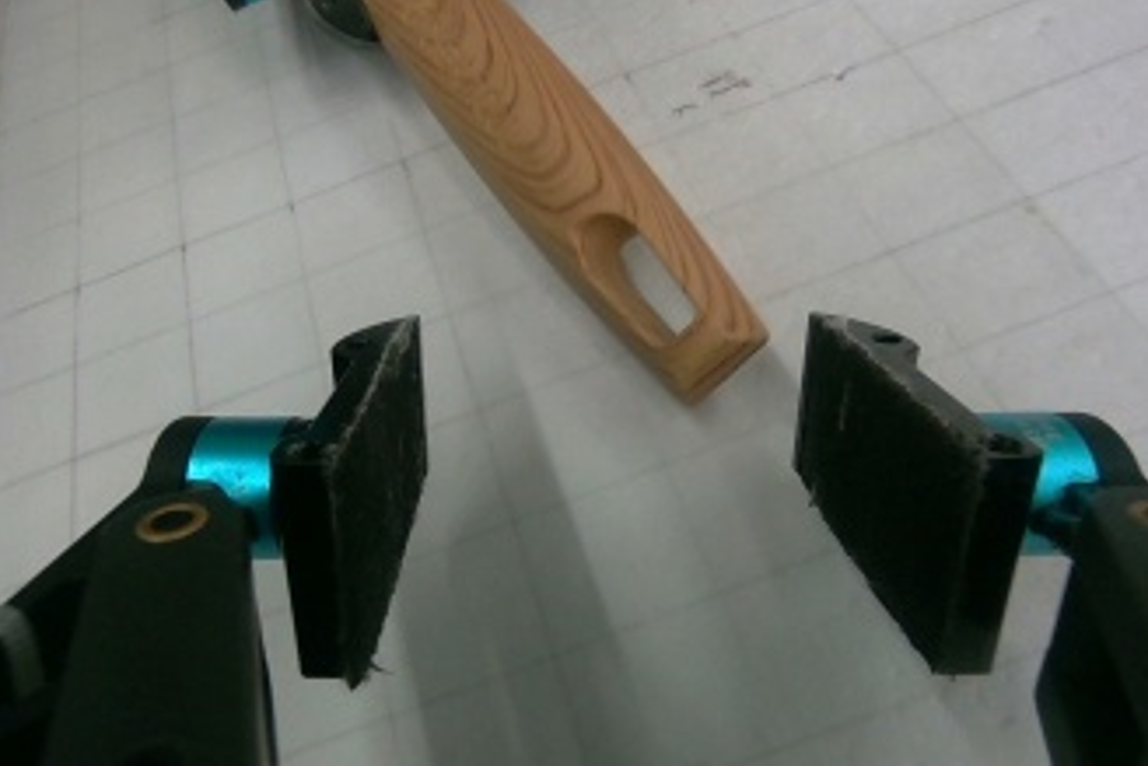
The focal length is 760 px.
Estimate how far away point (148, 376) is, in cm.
14.0
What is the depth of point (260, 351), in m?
0.138
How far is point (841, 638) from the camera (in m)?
0.098
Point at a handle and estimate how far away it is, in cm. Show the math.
Location: (530, 120)
Endpoints: (490, 188), (595, 101)
Apparent span = sqrt((595 - 490)^2 + (188 - 101)^2) = 136 px
Physical span: about 2.2 cm
Depth = focal length * physical span / apparent span = 760 * 2.2 / 136 = 12.3 cm
